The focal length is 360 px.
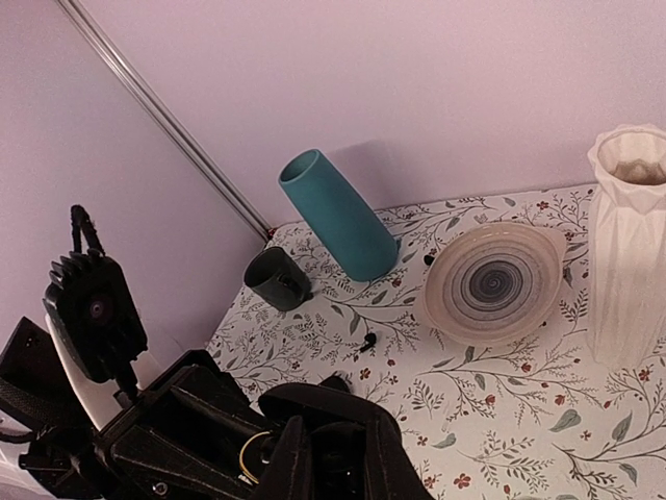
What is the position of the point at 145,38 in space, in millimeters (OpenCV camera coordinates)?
(-373, -413, 548)

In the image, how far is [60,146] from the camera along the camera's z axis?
20.88 inches

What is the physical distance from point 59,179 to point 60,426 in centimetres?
57.2

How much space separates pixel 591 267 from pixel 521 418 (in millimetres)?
179

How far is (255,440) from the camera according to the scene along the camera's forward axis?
0.113 meters

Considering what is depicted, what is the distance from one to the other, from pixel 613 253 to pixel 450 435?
0.257 meters

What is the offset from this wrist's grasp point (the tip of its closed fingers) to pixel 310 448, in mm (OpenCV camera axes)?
(-7, -5, -18)

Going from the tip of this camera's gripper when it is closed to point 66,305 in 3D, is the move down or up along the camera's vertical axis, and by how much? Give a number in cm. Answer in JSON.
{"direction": "up", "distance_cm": 3.0}

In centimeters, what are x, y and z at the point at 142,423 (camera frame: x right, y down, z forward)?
(-8.8, 8.0, 13.2)

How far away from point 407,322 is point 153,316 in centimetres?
52.5

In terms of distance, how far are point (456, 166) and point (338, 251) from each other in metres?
0.233

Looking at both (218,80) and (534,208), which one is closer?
(534,208)

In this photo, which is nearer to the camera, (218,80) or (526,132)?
(526,132)

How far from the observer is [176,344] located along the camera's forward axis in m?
0.712

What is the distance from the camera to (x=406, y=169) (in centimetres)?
58.5

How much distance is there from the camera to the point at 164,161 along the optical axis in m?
0.717

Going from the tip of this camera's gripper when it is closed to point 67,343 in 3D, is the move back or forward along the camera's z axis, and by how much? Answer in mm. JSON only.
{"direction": "forward", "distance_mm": 22}

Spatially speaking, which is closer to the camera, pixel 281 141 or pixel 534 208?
pixel 534 208

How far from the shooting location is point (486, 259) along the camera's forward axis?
45.4cm

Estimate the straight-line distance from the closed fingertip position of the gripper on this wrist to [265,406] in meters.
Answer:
0.037

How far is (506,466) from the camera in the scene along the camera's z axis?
278mm

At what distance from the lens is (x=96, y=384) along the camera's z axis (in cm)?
13.8

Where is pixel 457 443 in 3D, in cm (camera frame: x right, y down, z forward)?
(13.1, 20.8, 32.5)

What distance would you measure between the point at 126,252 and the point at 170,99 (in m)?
0.337

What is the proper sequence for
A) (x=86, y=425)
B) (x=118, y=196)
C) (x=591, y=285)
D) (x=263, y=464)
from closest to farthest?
1. (x=263, y=464)
2. (x=86, y=425)
3. (x=591, y=285)
4. (x=118, y=196)

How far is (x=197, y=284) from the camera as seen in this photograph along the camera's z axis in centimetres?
76.7

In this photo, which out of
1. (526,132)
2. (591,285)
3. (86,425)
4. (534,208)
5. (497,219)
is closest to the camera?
(86,425)
